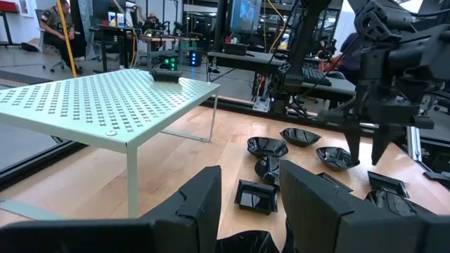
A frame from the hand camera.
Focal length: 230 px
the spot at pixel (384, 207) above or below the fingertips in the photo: below
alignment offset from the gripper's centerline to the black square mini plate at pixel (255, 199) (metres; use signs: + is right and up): [0.032, -0.160]
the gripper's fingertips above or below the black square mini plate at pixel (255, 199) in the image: above
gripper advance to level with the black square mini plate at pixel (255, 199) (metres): 0.186
